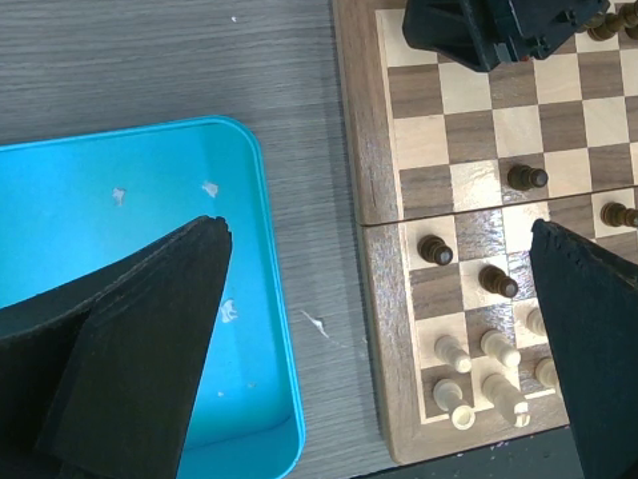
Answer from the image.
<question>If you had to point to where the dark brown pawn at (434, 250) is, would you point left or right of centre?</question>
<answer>Right</answer>
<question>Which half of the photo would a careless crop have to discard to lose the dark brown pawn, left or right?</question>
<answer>Right</answer>
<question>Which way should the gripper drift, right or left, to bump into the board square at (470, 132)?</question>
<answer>Right</answer>
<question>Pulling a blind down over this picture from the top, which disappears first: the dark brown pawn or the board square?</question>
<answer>The board square</answer>
